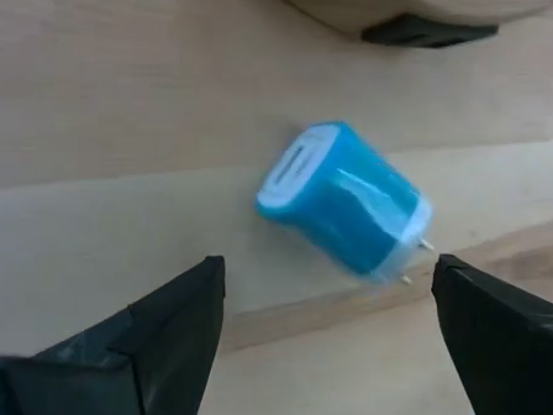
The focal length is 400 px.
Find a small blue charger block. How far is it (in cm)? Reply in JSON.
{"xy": [336, 193], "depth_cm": 9.2}
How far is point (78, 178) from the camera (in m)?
0.095
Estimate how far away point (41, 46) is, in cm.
8.7
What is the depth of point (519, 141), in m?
0.143
